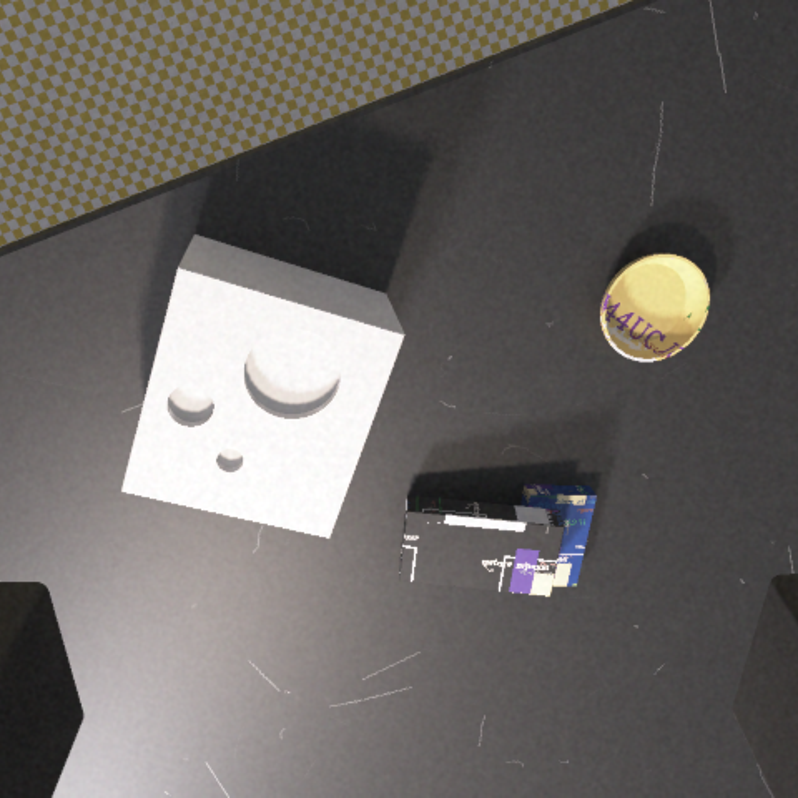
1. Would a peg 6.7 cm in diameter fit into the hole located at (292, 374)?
no
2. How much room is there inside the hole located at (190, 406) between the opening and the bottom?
around 0.5 cm
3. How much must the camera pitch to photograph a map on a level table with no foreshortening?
around 25 deg
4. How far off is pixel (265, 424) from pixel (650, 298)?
around 21.3 cm
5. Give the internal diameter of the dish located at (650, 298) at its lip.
around 5.4 cm
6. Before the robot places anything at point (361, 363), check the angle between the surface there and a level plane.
around 0 deg
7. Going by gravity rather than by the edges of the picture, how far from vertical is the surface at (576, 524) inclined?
around 90 deg
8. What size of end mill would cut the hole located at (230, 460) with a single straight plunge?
around 1.2 cm
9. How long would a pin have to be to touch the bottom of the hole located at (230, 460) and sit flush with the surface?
around 0.5 cm
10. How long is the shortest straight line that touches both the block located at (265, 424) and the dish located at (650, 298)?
around 11.0 cm
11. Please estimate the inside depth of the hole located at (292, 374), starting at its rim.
around 0.5 cm
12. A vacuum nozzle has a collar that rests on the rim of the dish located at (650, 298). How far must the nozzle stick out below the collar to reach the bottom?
around 1.1 cm
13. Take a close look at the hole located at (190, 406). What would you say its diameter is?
around 2.0 cm
